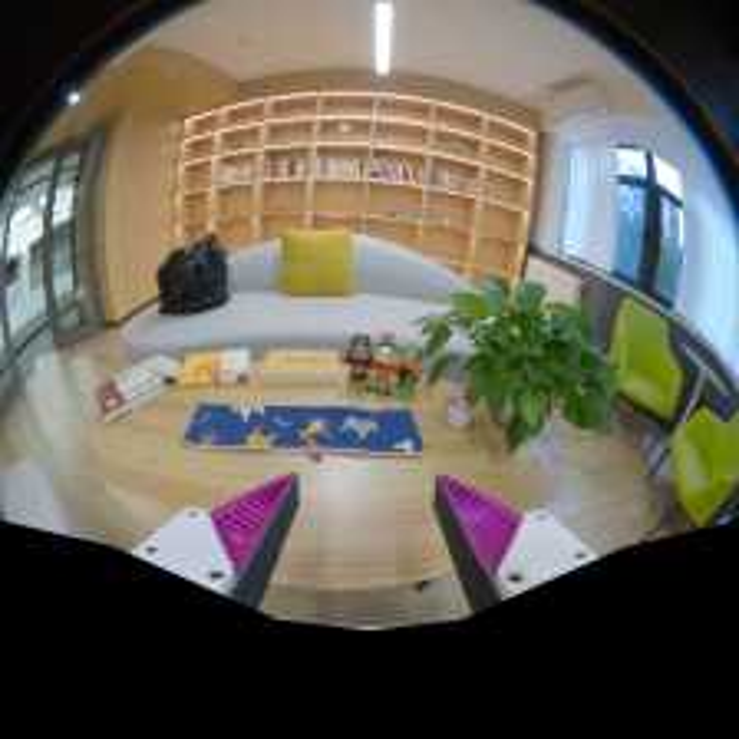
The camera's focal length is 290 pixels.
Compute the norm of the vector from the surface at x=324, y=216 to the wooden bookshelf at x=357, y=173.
0.566m.
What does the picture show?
A gripper reaches toward a wooden table with books, figurines, a blue mat and a plant, with a pale sofa and lit bookshelves behind it.
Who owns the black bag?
Can't tell from the photo.
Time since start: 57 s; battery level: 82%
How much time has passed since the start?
57 s
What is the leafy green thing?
A potted plant.
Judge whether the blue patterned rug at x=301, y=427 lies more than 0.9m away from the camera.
No.
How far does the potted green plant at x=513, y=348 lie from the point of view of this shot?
0.476m.
